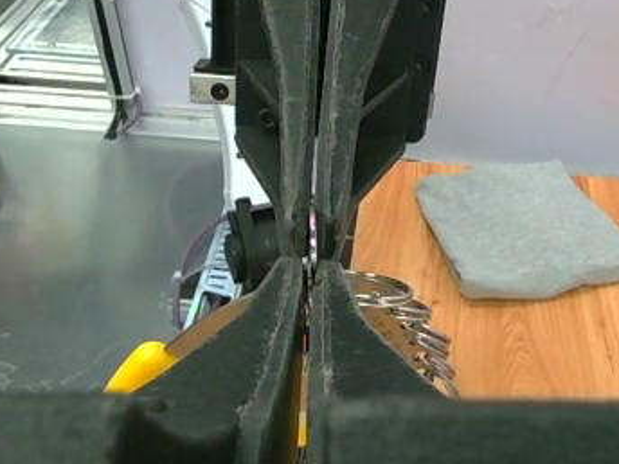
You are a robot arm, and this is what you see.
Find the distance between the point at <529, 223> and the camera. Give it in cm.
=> 74.0 cm.
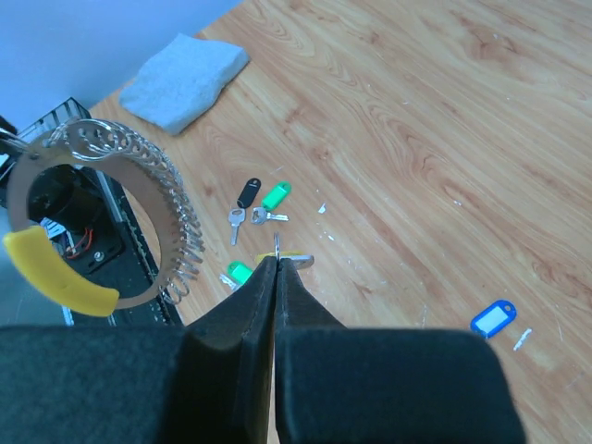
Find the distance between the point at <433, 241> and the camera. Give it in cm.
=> 40.5 cm.
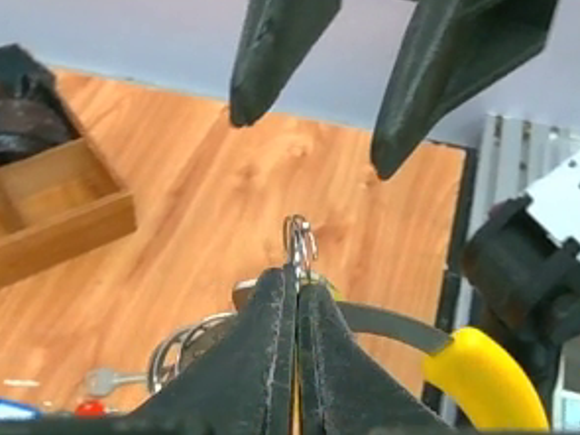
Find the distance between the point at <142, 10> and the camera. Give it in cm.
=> 85.8 cm.
